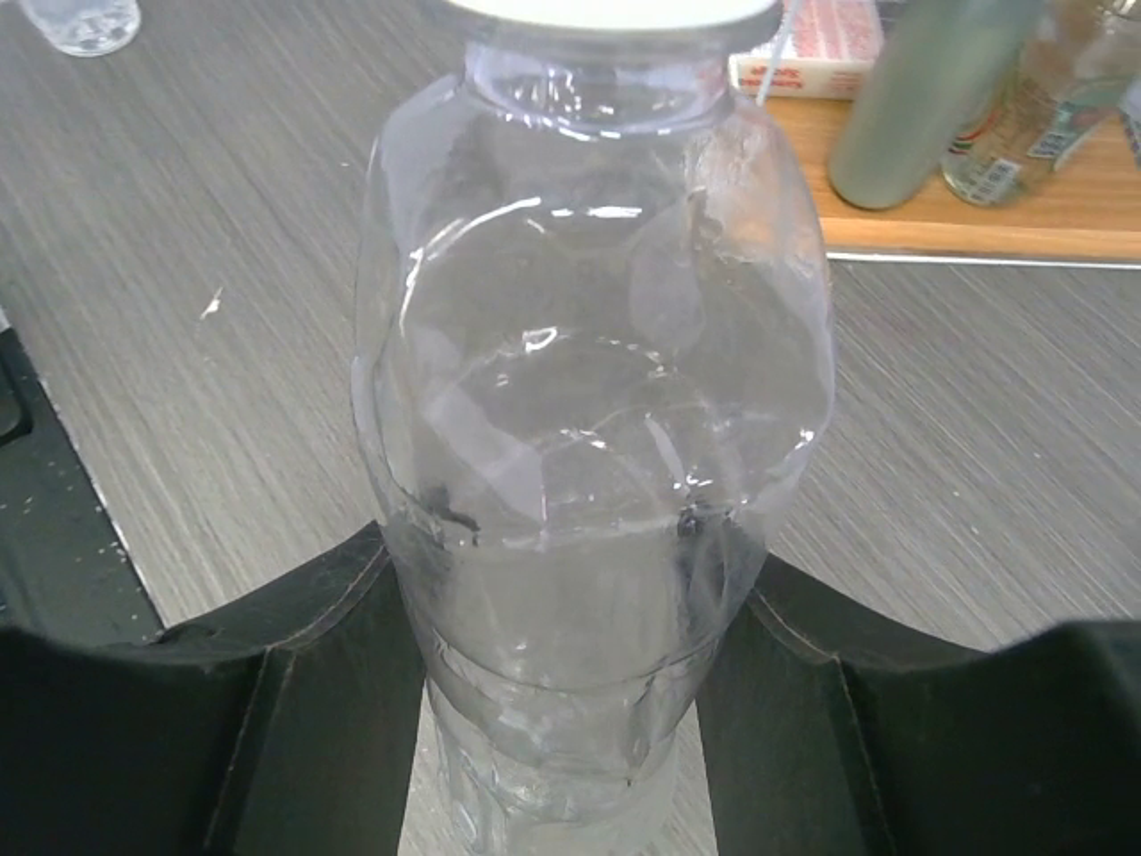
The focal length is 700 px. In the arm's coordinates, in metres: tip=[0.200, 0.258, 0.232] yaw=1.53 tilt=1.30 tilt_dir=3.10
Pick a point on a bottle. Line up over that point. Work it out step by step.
Bottle: at (1072, 79)
Where the gripper would land: (553, 644)
Offset right in the picture: about 0.262 m
Offset up in the picture: about 0.270 m
Picture right, in the arm's axes = (cos(yaw), sin(yaw)) = (cos(1.53), sin(1.53)) = (0.041, 0.999)
Picture up, in the arm's axes = (-sin(yaw), cos(yaw)) = (-0.999, 0.041)
Move = offset right * picture right + offset up * picture up = 0.262 * (0.041, 0.999) + 0.270 * (-0.999, 0.041) = (-0.259, 0.273) m
New position = tip + move = (0.200, 0.258) + (-0.259, 0.273) = (-0.059, 0.531) m
Distance to move = sqrt((-0.259)^2 + 0.273^2) = 0.376 m
Lined up before the move (within 0.02 m)? 0.376 >= 0.02, so no
